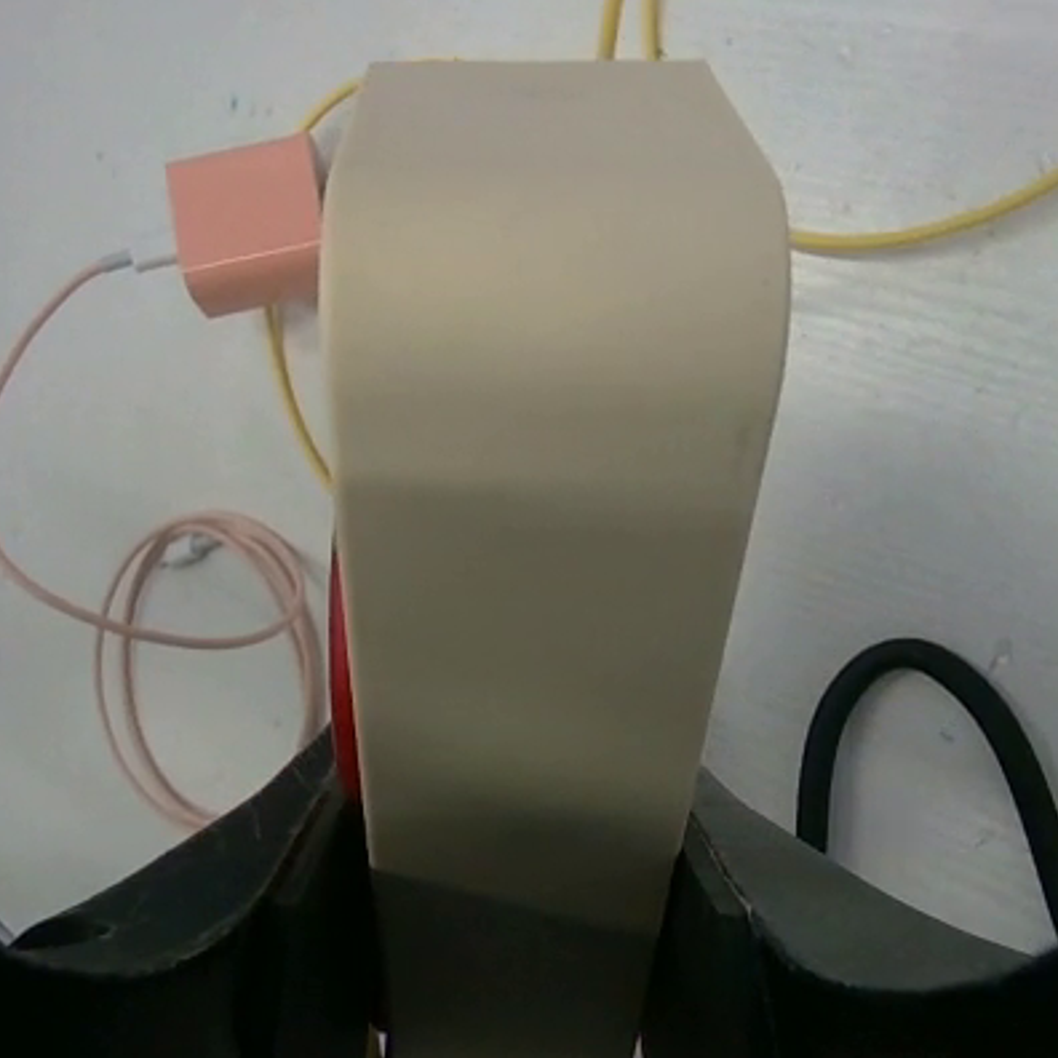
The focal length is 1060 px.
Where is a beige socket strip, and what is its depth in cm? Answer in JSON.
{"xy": [554, 281], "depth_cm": 6.9}
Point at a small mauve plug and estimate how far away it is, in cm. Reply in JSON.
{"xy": [244, 201], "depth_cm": 29.0}
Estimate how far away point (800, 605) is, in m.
0.236
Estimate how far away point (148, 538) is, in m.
0.375
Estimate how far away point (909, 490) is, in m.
0.221
